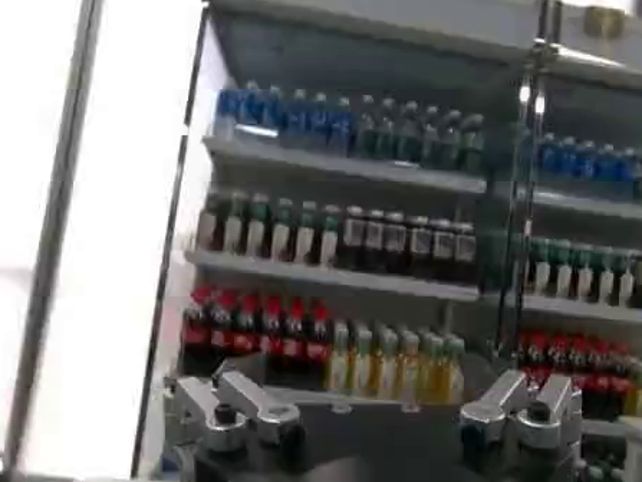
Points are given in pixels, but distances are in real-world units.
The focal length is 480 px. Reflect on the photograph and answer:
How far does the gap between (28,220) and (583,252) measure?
2.119 meters

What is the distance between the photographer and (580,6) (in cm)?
147.0

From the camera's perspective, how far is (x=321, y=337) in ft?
4.641

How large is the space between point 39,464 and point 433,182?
1.878 m

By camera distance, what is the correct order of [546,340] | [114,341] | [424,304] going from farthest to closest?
[114,341] → [424,304] → [546,340]

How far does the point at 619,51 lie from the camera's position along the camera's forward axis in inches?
57.15

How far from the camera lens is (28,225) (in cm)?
198.0

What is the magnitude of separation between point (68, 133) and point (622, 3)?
258.7 cm

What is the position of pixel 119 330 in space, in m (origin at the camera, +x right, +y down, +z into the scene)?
(-0.824, 0.366, 1.969)

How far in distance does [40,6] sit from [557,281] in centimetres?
230.1

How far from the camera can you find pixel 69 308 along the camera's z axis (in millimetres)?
1966

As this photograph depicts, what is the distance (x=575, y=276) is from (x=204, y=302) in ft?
3.905

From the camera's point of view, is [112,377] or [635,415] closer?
[635,415]

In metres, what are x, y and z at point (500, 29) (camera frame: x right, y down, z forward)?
(0.532, -0.624, 1.380)

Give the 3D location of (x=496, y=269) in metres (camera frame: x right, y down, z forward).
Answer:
(0.521, 0.085, 1.385)

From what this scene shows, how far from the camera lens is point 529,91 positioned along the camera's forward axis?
1366 millimetres

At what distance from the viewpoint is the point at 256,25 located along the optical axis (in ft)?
4.689

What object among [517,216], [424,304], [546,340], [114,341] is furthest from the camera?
[114,341]

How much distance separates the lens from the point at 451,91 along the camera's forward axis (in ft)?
5.420

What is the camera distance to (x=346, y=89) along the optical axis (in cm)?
174.2

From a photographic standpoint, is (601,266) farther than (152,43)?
No

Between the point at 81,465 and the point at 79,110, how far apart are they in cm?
144.8

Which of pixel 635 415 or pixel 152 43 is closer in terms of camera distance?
pixel 635 415
